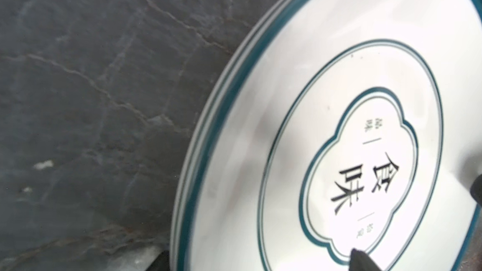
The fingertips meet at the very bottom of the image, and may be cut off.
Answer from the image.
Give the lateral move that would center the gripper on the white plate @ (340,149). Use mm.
It's 36mm to the right.
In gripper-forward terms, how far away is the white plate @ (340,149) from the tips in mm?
Roughly 42mm.
